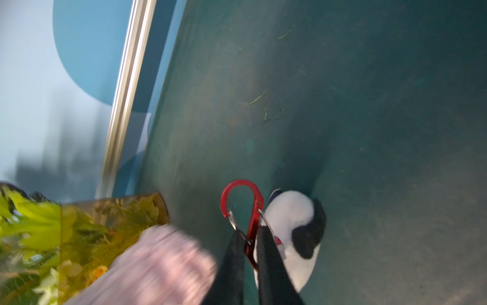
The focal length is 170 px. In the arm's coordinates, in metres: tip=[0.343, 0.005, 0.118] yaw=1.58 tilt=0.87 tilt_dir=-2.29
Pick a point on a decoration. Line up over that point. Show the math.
Decoration: pixel (289, 219)
Spot straight below the gripper: (319, 202)
Error right in the picture ≈ -0.018 m
Error up in the picture ≈ -0.013 m
Picture right, in the arm's axes = (cos(yaw), sin(yaw)) = (cos(1.58), sin(1.58)) = (-0.009, 1.000)
Picture up, in the arm's axes = (-sin(yaw), cos(yaw)) = (-1.000, -0.009)
Move = error right × picture right + error up × picture up = -0.018 × (-0.009, 1.000) + (-0.013) × (-1.000, -0.009) = (0.013, -0.018) m
Target = tip + move = (0.343, 0.005) + (0.013, -0.018) = (0.356, -0.013) m
Length of the move = √(0.013² + (-0.018)²) = 0.022 m
Lined up to begin with (within 0.02 m)? 0.022 ≥ 0.02, so no
